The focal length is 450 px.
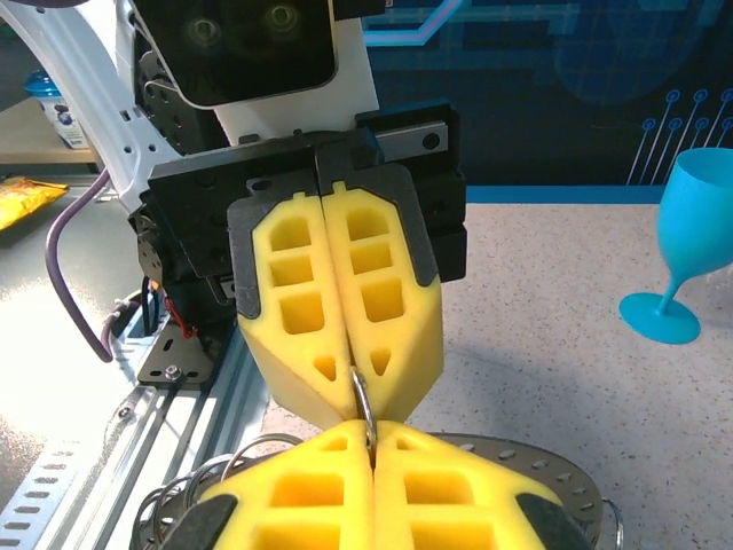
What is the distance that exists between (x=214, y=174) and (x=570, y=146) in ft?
2.176

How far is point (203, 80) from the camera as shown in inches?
4.64

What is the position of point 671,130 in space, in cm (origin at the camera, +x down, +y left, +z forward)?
(-21.9, -44.4, 64.9)

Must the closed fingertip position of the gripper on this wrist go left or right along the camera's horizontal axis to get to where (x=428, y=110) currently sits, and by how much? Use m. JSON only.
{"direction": "right", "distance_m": 0.019}

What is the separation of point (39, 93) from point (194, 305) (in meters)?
0.543

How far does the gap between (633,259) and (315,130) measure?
518 millimetres

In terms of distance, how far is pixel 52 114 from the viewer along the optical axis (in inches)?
27.97

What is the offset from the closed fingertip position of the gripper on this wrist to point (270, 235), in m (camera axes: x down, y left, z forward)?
(-0.046, 0.027, 0.027)

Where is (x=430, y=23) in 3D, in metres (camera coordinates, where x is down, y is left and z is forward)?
(-0.333, -0.080, 0.578)

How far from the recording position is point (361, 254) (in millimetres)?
116

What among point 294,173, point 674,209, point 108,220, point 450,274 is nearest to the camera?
point 294,173

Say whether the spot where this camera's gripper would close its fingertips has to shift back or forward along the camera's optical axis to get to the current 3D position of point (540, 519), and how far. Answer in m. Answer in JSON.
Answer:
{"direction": "back", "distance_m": 0.036}

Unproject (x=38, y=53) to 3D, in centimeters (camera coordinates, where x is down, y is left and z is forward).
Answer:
(-16.6, 24.3, 32.7)

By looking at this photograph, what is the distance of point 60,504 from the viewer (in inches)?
12.91

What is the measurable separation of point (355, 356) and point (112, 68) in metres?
0.361

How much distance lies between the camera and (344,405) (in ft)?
0.315

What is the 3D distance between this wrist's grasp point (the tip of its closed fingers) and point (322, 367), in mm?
21

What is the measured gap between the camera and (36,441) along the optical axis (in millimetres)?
372

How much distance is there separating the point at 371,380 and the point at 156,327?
43.5 centimetres

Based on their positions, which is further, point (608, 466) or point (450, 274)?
point (608, 466)

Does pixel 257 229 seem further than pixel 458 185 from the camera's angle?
No

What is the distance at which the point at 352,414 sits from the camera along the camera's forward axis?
96 millimetres

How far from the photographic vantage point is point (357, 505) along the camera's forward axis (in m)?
0.061

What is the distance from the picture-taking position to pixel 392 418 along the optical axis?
10.1 centimetres

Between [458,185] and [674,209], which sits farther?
[674,209]

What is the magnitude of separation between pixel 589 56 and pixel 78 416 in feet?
2.359

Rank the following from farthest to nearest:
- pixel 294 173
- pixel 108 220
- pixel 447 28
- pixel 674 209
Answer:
pixel 108 220 → pixel 447 28 → pixel 674 209 → pixel 294 173
